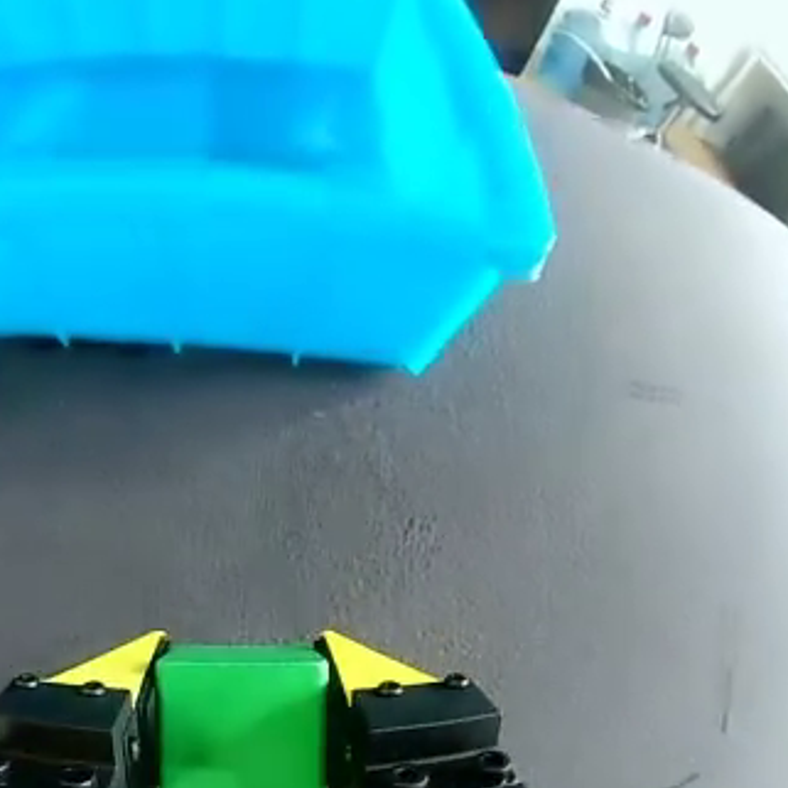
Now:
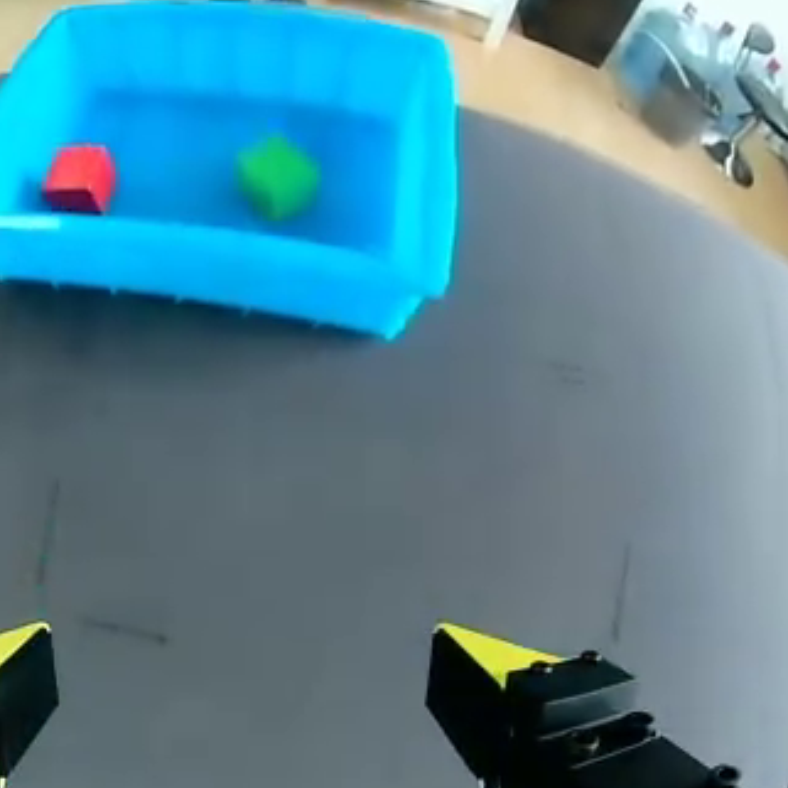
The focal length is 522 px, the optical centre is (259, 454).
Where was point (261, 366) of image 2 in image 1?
[215, 436]
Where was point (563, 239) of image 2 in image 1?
[597, 213]
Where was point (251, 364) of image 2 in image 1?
[198, 433]
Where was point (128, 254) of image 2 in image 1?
out of view
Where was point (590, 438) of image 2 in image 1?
[680, 473]
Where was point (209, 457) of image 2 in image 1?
[146, 603]
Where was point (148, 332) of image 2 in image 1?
[23, 396]
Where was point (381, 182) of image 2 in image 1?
[360, 145]
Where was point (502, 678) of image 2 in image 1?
on the gripper
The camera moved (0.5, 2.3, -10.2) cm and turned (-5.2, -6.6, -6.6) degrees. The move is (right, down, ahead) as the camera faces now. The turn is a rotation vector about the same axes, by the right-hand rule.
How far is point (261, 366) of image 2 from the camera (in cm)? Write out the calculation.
In image 1: (215, 436)
Lens distortion: small
With the camera's turn undone = (215, 436) rotated by (5.2, 6.6, 6.6) degrees = (280, 387)
Disparity in y = 387 - 366 = 21 px
Pixels from centre = 387 - 454 = -67 px
Depth = (focal length * move down - pixels from centre * move ahead) / disparity = (522 * 2.3 - (-67) * (-10.2)) / 21 = (1200.6 - 683.4) / 21 = 517.2 / 21 = 24.6 cm
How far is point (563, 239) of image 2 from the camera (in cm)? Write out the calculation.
In image 1: (597, 213)
Lens distortion: too large to triangulate
Estimated depth ≈ 25.5 cm
